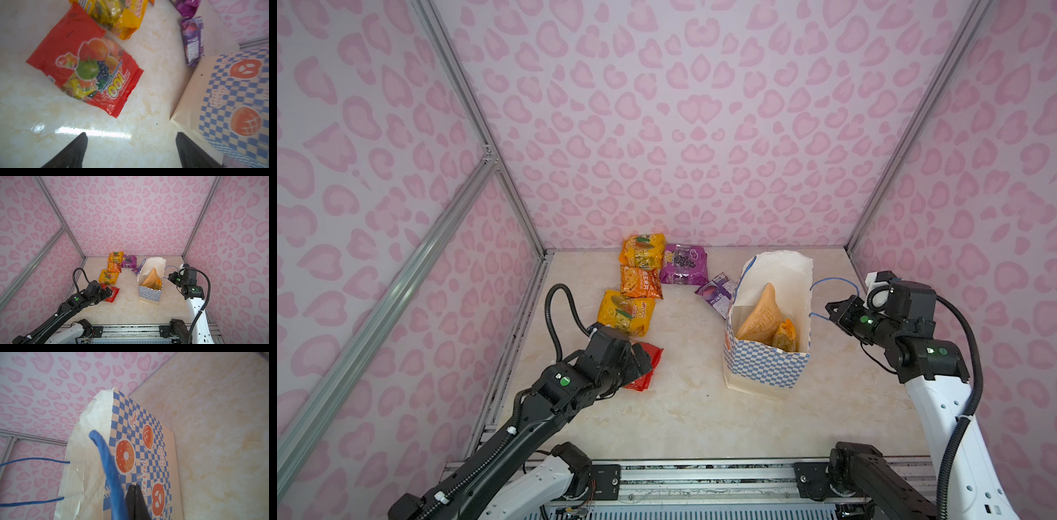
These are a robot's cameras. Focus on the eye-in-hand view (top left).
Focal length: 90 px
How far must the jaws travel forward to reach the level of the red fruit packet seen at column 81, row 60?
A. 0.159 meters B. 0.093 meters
B
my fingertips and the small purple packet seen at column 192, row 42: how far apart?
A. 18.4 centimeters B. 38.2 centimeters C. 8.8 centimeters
B
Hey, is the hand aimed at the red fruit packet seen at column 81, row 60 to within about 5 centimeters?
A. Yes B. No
B
